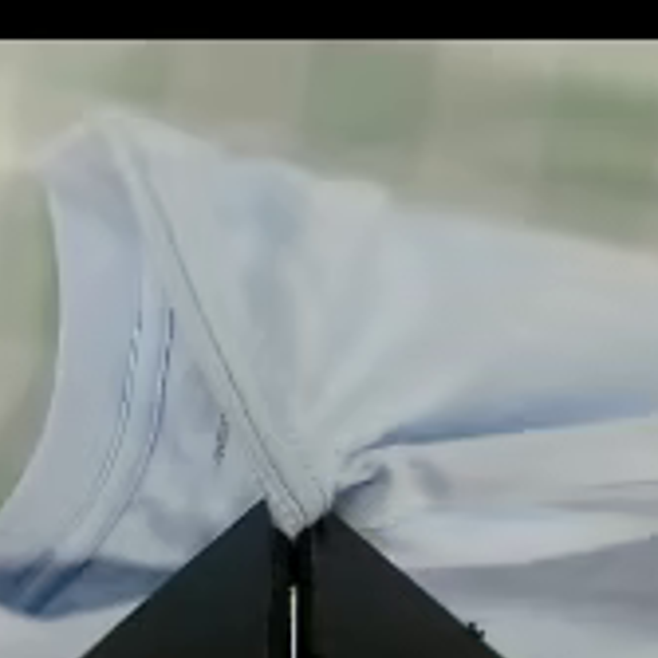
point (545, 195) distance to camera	31.0 centimetres
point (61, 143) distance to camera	26.9 centimetres
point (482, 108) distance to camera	30.3 centimetres
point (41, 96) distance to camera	26.9 centimetres
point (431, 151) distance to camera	29.9 centimetres
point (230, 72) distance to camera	28.2 centimetres
